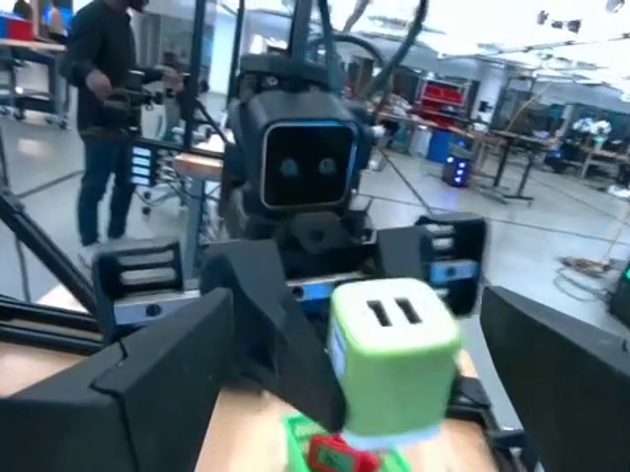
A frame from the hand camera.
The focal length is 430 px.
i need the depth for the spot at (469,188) 566.0 cm
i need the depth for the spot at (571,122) 514.6 cm
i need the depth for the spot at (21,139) 465.7 cm
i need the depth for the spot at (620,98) 489.5 cm
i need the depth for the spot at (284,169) 19.7 cm
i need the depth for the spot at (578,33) 466.7 cm
